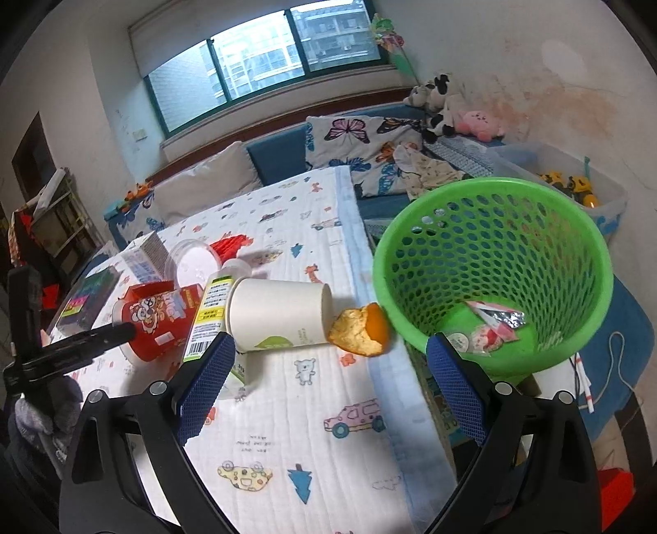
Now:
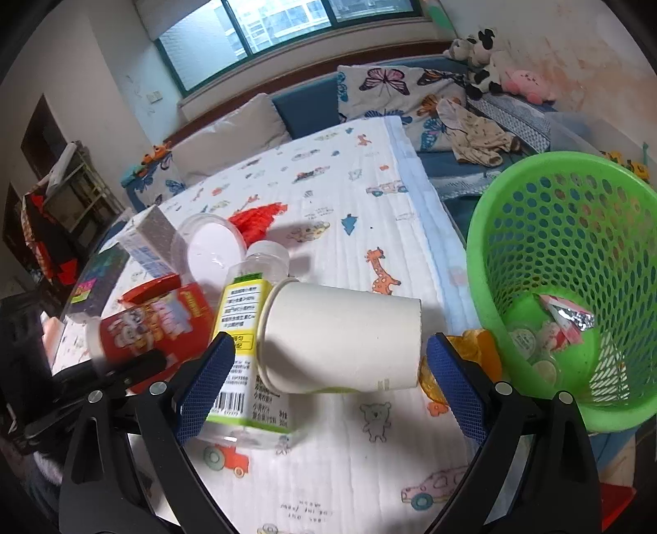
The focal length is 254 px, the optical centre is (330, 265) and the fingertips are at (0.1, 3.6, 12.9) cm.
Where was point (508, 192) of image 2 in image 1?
[415, 217]
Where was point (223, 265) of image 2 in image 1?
[204, 278]
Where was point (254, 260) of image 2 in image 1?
[227, 269]
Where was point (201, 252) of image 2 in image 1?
[188, 269]
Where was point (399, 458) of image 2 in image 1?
[321, 396]
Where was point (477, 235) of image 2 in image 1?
[382, 248]
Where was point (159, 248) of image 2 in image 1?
[155, 264]
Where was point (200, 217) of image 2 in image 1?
[187, 242]
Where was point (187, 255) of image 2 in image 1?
[176, 272]
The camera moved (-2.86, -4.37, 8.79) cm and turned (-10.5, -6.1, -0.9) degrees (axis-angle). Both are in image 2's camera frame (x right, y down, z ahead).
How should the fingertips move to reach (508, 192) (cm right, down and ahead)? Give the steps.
Same point in image 1: (415, 217)
Lens distortion: too large to triangulate
Estimated depth ≈ 19.2 cm
Right of the camera ≈ 17.0 cm
Down from the camera ≈ -7.0 cm
From the fingertips = (right, down, depth) - fingertips = (17.0, -7.0, 19.2) - (0.1, 3.6, 12.9) = (16.9, -10.6, 6.3) cm
If I closed now, would that point be between the fingertips? no
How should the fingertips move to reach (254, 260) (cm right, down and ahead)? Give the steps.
Same point in image 1: (227, 269)
Lens distortion: small
With the camera's turn undone = (227, 269) rotated by (10.5, 6.1, 0.9) degrees = (256, 221)
Parallax in y = 221 - 260 = -39 px
Pixels from centre = 221 - 265 = -44 px
Depth = (focal length × move down - pixels from centre × move ahead) / parallax = (254 × (-4.37) - (-44) × 8.79) / (-39) = (-1109.98 - (-386.76)) / (-39) = -723.22 / (-39) = 18.5 cm
Right of the camera ≈ -5.7 cm
Down from the camera ≈ -0.4 cm
From the fingertips = (right, down, depth) - fingertips = (-5.7, -0.4, 18.5) - (0.1, 3.6, 12.9) = (-5.8, -4.0, 5.6) cm
If I closed now, would that point be between the fingertips? no
